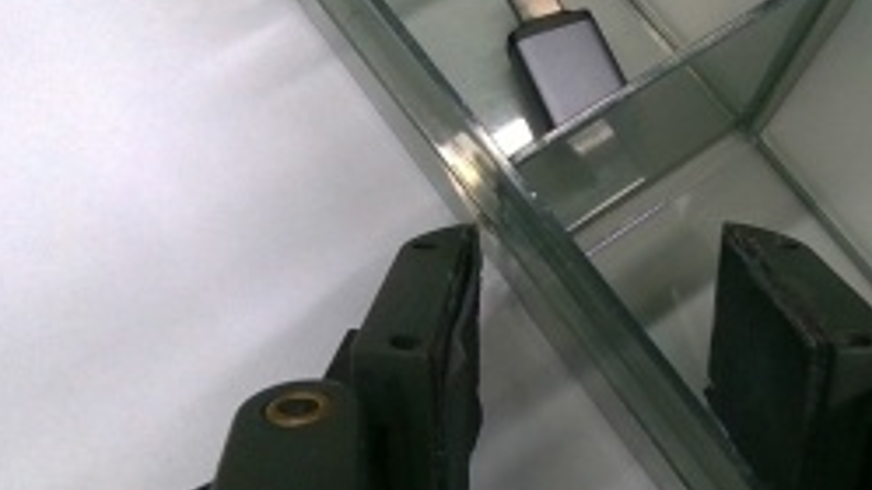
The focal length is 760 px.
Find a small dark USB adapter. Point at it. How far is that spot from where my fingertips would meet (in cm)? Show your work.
Where the fingertips would meet: pixel (618, 333), depth ≈ 11.2 cm
Small dark USB adapter: pixel (562, 57), depth ≈ 11.5 cm
Forward = object depth - fingertip depth = 11.5 - 11.2 = 0.3 cm
Right of the fingertips ≈ -0.8 cm
Down from the fingertips ≈ -4.2 cm
Distance = sqrt(forward^2 + right^2 + down^2) = sqrt(0.3^2 + (-0.8)^2 + (-4.2)^2) = 4.3 cm
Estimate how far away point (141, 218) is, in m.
0.112
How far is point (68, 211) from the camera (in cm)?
11.2
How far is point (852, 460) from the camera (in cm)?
7.0
